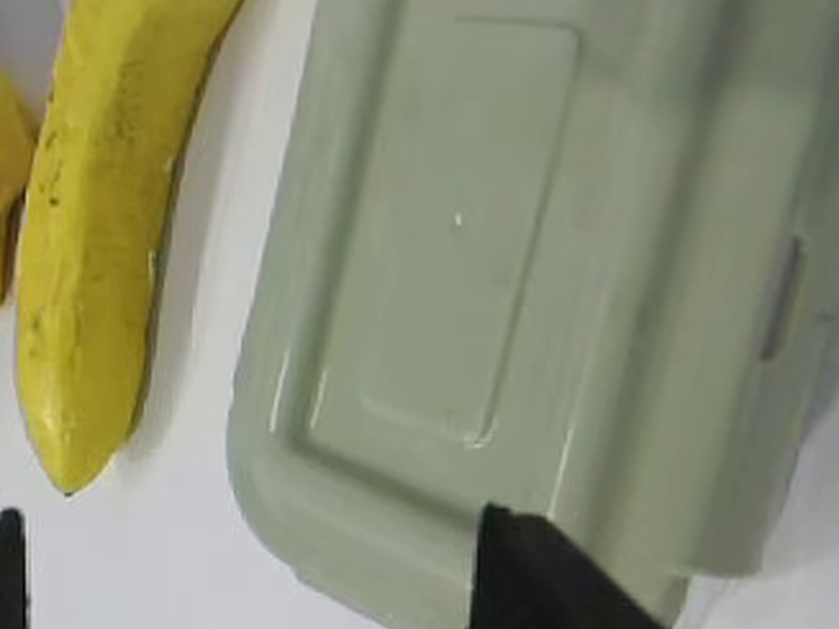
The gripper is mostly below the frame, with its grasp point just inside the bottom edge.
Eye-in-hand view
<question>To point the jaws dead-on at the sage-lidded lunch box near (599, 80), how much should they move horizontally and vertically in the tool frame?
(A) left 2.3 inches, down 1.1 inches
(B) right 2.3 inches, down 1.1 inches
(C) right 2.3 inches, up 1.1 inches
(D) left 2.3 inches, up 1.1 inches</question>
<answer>C</answer>
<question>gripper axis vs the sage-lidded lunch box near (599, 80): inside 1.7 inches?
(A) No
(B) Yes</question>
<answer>A</answer>
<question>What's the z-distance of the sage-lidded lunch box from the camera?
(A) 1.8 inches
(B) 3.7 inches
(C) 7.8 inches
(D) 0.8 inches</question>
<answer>C</answer>
